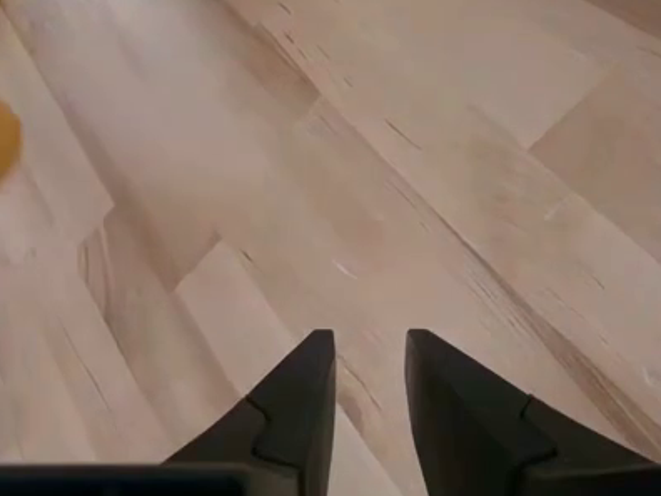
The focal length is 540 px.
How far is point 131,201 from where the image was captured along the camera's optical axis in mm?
340

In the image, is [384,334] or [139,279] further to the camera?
[139,279]

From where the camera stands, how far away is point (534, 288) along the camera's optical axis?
225mm

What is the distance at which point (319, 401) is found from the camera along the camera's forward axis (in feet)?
0.254

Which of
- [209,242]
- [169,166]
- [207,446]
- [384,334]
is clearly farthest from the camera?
[169,166]

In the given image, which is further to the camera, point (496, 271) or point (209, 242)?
point (209, 242)

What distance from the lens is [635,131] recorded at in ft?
0.729

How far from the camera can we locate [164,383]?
0.295m

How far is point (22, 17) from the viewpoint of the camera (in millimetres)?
447

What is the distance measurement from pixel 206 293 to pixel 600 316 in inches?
7.65

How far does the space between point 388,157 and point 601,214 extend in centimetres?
10.0

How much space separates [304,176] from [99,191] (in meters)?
0.155

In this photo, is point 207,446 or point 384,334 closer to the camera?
point 207,446

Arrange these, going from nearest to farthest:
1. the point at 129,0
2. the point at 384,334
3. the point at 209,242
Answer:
the point at 384,334 → the point at 209,242 → the point at 129,0

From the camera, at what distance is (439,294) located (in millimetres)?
241

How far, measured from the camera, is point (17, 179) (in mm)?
398

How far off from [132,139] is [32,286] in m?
0.121

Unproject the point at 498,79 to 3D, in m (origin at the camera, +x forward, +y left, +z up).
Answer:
(0.253, -0.078, 0.078)

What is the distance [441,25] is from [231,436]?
25.8cm

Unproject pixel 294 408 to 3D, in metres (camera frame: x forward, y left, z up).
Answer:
(0.071, 0.005, -0.021)

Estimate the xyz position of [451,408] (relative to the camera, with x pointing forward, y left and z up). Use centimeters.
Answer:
(8.2, -1.8, -2.4)

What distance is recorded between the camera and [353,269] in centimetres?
26.3

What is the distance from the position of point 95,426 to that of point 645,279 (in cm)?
29.1
